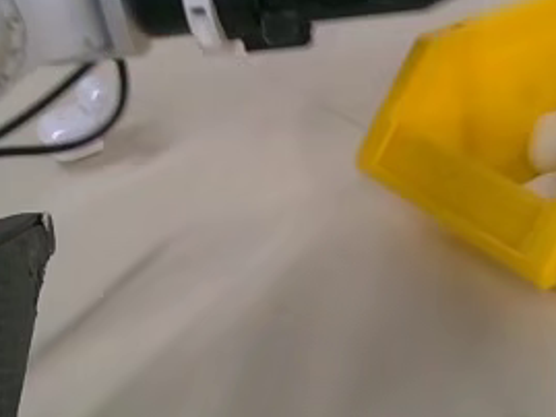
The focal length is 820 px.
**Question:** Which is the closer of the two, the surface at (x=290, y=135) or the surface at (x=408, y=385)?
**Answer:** the surface at (x=408, y=385)

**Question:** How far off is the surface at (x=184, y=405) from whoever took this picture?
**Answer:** 11.7in

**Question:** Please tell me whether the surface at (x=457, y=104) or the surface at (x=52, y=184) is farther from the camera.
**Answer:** the surface at (x=52, y=184)

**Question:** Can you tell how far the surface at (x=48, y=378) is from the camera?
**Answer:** 12.6in

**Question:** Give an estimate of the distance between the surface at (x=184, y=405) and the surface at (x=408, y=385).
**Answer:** 3.2in

